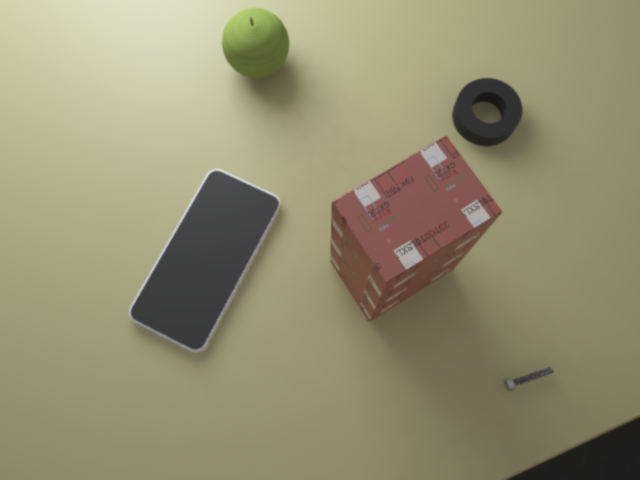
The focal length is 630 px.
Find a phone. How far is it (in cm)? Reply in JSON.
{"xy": [205, 260], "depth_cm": 55.7}
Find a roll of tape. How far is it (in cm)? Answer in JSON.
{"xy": [495, 97], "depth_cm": 59.3}
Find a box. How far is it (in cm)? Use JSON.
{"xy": [408, 226], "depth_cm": 40.1}
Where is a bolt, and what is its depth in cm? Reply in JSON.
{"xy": [527, 378], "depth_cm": 52.5}
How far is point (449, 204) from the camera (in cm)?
40.4
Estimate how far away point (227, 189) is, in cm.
57.5
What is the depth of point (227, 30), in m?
0.573
